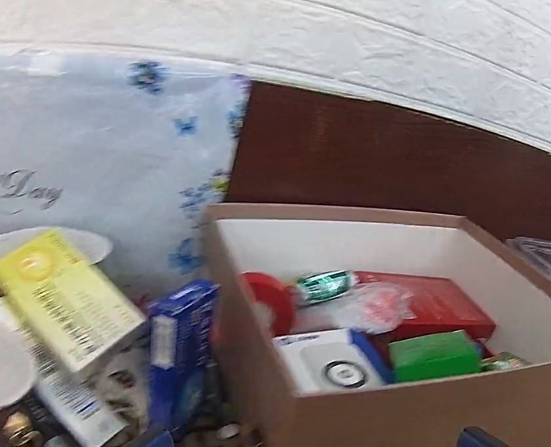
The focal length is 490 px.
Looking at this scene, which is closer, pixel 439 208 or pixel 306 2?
pixel 306 2

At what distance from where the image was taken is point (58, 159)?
16.08 inches

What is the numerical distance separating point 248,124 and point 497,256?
0.960 feet

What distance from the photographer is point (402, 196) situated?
0.524 m

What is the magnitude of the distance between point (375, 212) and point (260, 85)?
0.179 meters

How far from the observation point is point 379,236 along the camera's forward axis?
20.45 inches

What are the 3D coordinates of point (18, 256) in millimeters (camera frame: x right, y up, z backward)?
(-201, -18, -343)

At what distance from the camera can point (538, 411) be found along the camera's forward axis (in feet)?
0.993

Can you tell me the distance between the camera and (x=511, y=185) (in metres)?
0.561

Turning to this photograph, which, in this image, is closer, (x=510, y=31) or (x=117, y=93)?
(x=117, y=93)

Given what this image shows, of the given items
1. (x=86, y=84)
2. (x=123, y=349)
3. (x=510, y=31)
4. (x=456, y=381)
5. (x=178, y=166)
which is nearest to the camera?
(x=456, y=381)

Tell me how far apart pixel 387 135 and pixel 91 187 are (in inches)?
11.66

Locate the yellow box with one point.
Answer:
(68,299)

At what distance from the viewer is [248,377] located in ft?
1.002

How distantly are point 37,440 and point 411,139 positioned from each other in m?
0.444

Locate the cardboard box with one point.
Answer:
[426, 434]

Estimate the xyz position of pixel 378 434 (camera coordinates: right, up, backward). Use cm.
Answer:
(5.7, -11.7, -25.1)

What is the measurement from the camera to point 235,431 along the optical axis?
336 millimetres

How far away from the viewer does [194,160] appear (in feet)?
1.459
